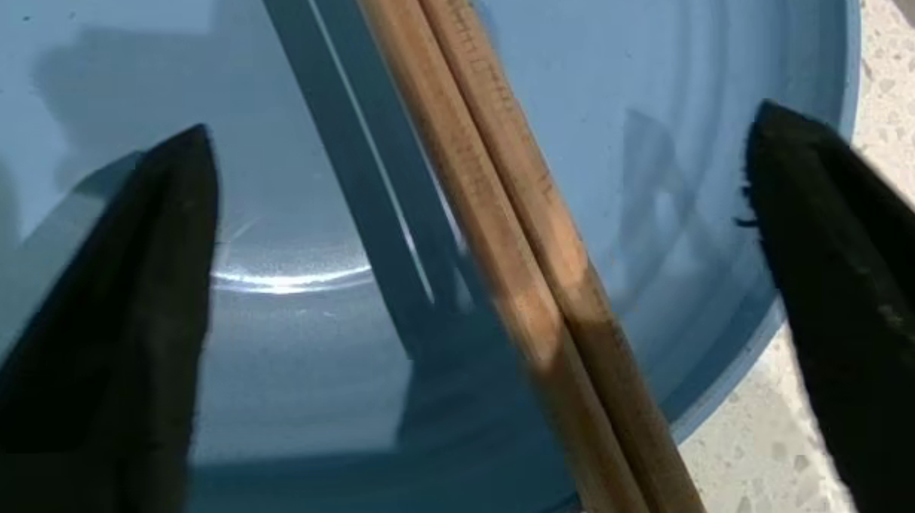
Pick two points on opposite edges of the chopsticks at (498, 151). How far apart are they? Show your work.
True size ≈ 1.4 cm
Edges: (438, 179), (533, 136)
Size in the image = √((533 − 438)² + (179 − 136)²) = 104 px
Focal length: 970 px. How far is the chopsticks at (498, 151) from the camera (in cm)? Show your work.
Depth = focal length × true size / size in the image = 970 × 1.4 / 104 = 13.1 cm
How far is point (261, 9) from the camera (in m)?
0.153
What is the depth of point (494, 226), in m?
0.127
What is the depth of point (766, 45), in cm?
17.1
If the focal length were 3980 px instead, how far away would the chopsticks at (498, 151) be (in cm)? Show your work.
Depth = focal length × true size / size in the image = 3980 × 1.4 / 104 = 53.6 cm
